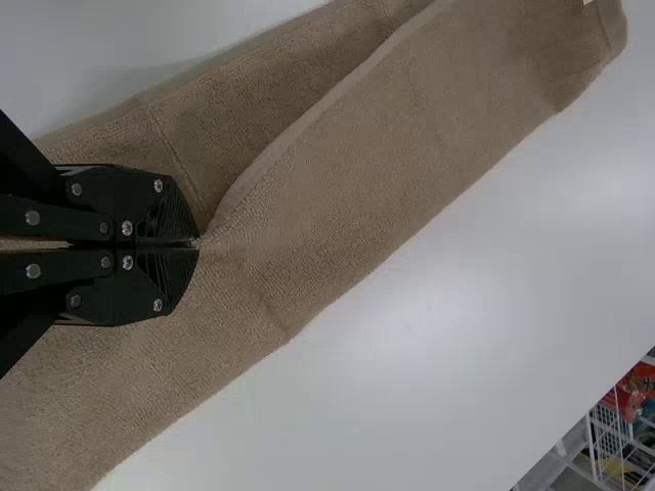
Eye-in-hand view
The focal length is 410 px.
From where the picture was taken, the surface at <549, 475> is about 1.87 meters away.
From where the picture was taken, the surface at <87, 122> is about 0.22 meters away.
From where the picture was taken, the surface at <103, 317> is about 0.14 meters away.
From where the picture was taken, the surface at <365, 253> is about 0.32 meters away.
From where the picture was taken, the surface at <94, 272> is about 0.13 meters away.
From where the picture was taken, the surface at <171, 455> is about 0.27 meters away.
